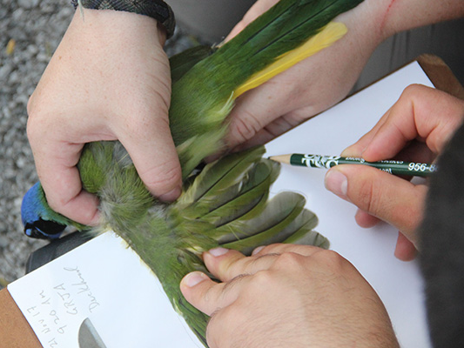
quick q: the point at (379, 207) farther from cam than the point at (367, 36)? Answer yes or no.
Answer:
no
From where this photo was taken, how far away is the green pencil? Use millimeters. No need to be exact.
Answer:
around 449 millimeters
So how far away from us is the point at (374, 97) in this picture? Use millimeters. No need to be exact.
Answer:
around 496 millimeters
